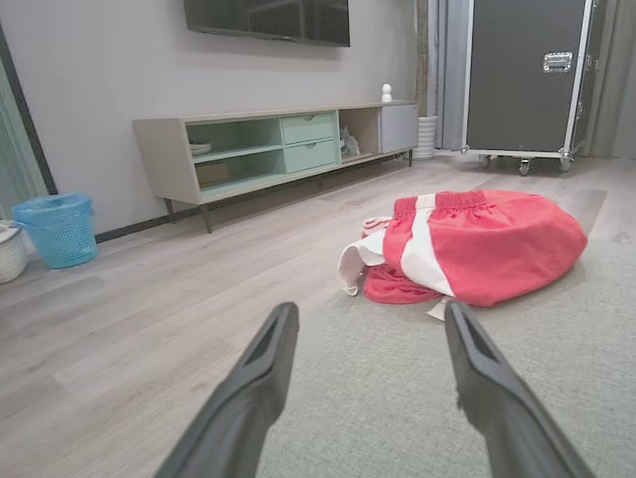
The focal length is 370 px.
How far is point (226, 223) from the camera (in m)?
1.916
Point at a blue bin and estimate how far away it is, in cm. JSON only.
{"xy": [53, 216], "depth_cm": 134.6}
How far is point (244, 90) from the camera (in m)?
2.103
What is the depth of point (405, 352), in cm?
29.3
